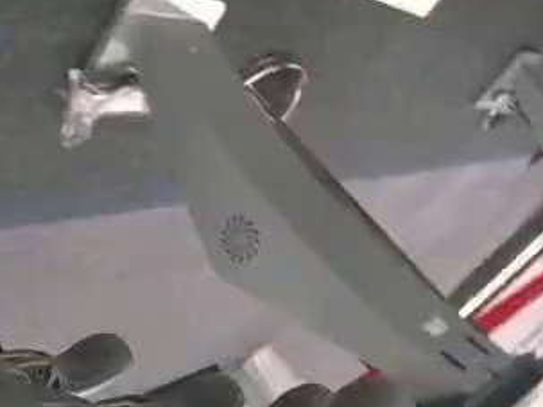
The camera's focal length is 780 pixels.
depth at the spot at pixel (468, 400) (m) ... 1.20
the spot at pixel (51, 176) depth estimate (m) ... 1.77
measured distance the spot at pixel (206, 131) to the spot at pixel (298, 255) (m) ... 0.29
